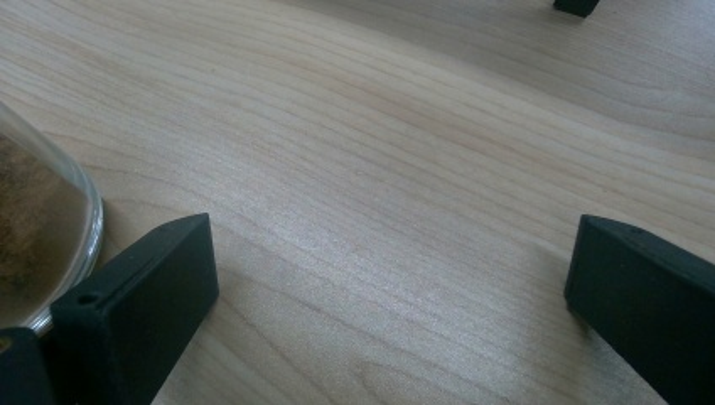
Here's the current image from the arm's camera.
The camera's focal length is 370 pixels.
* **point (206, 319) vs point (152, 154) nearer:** Point (206, 319)
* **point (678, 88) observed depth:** 140 millimeters
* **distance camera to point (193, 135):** 132 millimeters
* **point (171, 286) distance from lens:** 69 millimeters
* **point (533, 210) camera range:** 117 millimeters
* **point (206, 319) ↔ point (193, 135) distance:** 71 millimeters
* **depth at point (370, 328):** 101 millimeters
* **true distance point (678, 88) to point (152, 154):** 198 millimeters
